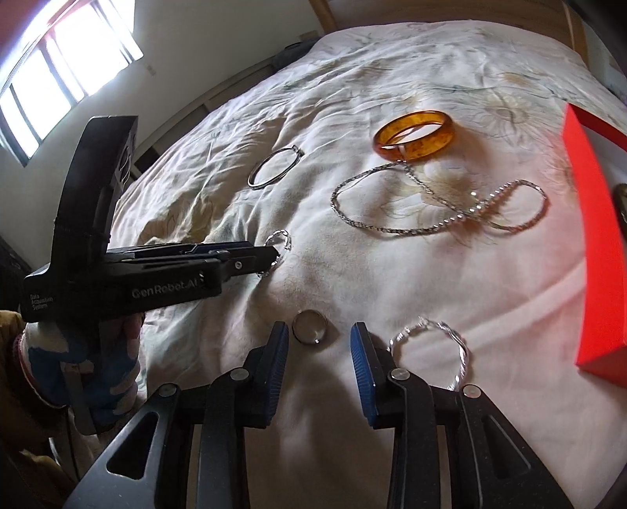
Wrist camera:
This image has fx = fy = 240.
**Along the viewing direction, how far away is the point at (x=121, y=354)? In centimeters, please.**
approx. 10.4 cm

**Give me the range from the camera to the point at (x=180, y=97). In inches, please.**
approx. 41.0 in

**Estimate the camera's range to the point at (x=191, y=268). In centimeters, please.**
approx. 9.8 cm

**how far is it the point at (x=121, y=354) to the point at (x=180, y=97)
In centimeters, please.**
approx. 163.8 cm

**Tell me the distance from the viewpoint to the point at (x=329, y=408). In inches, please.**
approx. 4.1 in

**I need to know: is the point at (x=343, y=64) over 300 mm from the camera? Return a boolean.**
true

